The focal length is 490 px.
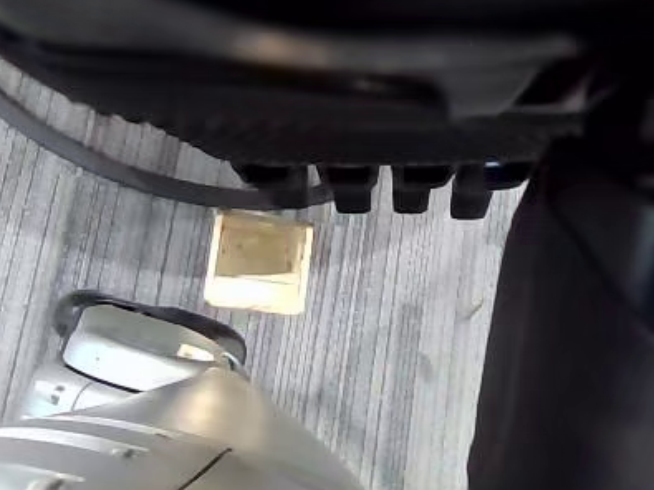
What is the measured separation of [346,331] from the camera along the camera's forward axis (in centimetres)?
58.6

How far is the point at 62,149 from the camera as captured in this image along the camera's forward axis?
596 mm

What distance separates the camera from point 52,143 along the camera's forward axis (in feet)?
1.965

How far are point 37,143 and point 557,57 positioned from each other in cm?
65.9

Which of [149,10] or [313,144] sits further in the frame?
[313,144]

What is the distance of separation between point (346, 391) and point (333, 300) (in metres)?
0.108

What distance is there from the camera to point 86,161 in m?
0.595

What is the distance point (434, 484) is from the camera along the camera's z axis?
569mm

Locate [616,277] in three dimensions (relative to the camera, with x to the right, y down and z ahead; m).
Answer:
(0.030, 0.003, 0.048)

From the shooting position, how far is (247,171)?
0.369ft

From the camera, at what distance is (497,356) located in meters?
0.073

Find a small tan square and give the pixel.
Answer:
(260,262)

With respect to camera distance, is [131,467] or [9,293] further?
[9,293]

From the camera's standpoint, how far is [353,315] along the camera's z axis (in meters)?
0.589

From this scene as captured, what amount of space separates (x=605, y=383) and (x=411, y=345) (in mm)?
556

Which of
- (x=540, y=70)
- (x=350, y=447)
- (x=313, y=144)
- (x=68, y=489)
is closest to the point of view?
(x=540, y=70)

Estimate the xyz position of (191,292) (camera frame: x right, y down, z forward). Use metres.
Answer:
(-0.153, 0.055, 0.584)
